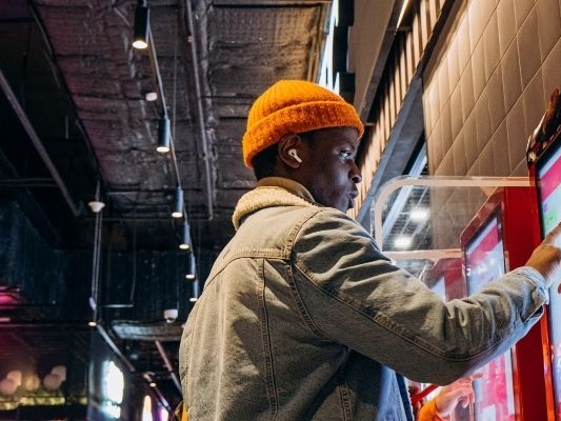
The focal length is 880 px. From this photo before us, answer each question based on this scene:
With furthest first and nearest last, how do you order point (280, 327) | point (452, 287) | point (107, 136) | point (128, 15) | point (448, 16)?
1. point (107, 136)
2. point (128, 15)
3. point (448, 16)
4. point (452, 287)
5. point (280, 327)

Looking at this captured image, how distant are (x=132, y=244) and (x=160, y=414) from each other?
11.9 metres

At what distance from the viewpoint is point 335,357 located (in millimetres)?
1491

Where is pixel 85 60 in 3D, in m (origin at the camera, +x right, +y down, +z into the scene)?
(-1.82, -1.40, 8.39)

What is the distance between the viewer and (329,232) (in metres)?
1.48

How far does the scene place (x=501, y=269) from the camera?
2.04 m

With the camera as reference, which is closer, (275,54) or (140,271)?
(275,54)

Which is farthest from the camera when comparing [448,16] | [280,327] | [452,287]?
[448,16]

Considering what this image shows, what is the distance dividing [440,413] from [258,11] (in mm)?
5970

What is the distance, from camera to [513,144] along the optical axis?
275 cm

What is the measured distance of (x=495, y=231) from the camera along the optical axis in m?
2.09

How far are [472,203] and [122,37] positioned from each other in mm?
6035

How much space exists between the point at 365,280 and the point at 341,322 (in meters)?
0.08

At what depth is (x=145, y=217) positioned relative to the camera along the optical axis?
1377 cm

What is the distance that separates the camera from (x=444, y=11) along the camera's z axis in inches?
144

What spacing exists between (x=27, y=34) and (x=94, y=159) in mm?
1908

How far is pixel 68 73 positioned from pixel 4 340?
27.6ft

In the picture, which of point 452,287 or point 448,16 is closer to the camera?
point 452,287

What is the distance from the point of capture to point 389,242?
9.08ft

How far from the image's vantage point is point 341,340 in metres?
1.45

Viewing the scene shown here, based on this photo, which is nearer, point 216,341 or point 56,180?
point 216,341

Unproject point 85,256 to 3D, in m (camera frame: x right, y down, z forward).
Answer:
(-3.08, 0.73, 14.22)

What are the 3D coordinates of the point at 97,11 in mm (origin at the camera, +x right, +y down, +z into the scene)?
(-1529, -1670, 7500)
